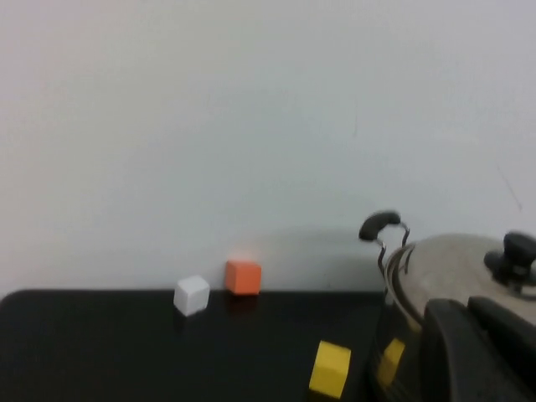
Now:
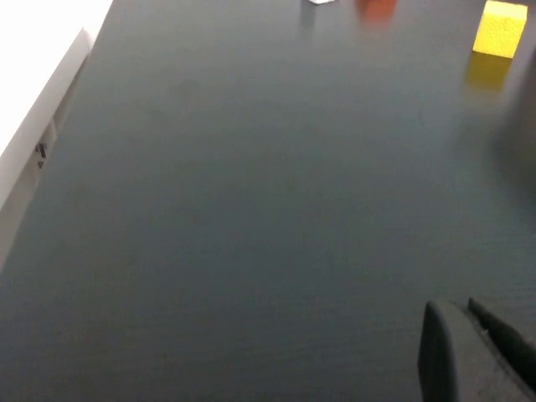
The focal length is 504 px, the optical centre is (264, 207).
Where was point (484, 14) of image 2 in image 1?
[316, 363]
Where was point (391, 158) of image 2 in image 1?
out of view
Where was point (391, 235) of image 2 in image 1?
out of view
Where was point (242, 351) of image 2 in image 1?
out of view
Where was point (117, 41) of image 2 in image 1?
out of view
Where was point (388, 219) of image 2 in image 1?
out of view
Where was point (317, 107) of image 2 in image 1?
out of view
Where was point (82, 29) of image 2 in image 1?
out of view
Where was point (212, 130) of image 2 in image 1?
out of view
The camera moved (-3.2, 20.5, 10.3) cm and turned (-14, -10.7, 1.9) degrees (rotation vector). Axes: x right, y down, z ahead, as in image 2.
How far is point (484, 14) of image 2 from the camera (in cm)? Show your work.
In image 1: (316, 363)
Lens distortion: small
With the camera's turn undone = (316, 363) rotated by (14, 10.7, -1.9) degrees = (413, 235)
Shift in y = 235 - 14 = 221 px
Pixels from centre = 235 - 207 = 28 px
Depth = (focal length × move down - pixels from centre × move ahead) / shift = (504 × 20.5 - 28 × 10.3) / 221 = (10332 - 288.4) / 221 = 10043.6 / 221 = 45.4 cm
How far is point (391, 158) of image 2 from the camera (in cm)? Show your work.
In image 1: out of view, so can't triangulate
Depth by eye ≈ 33.7 cm
